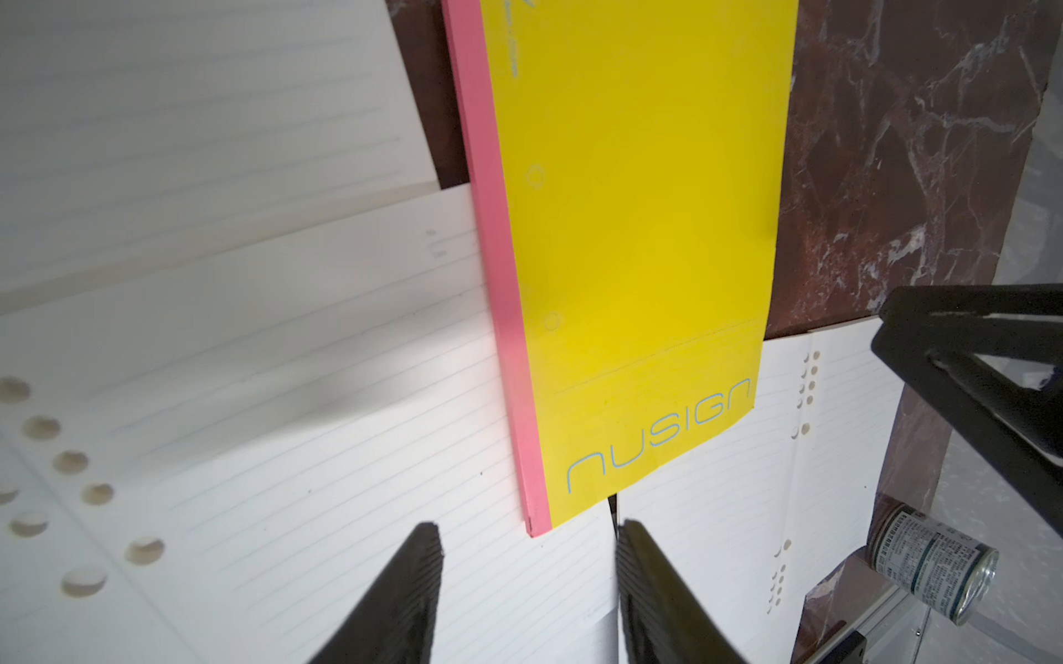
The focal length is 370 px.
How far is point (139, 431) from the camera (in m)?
0.098
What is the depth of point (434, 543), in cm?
9.0
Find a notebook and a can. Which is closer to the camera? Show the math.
Notebook: pixel (633, 229), depth ≈ 14.6 cm
Can: pixel (932, 564), depth ≈ 34.1 cm
Depths: 14.6 < 34.1
Answer: notebook
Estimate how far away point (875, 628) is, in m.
0.428
